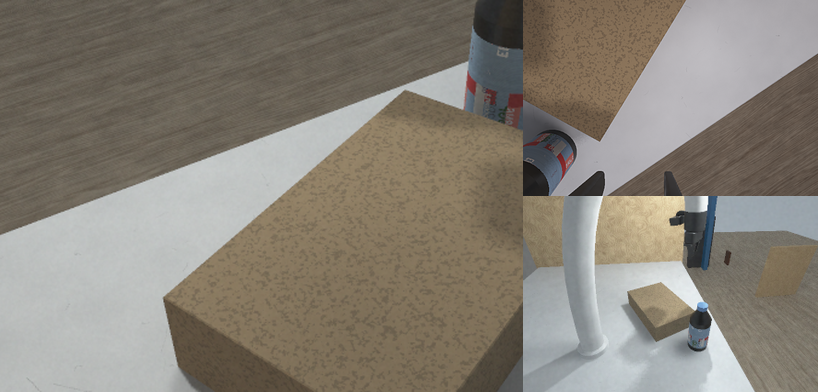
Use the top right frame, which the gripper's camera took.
From the wrist camera view, how far is the bottle @ (532, 168) from the fingertips? Answer in millimeters. A rough figure will do.
About 190 mm.
In the wrist camera image, what side-to-side and up-down translation aligns the tool tip with the box @ (575, 53)? Answer in millimeters. A rough figure will do.
Left by 79 mm / up by 49 mm.
How far does the arm still need to advance before the fingertips are even with the box @ (575, 53)? Answer in millimeters. A rough figure will do.
About 171 mm.
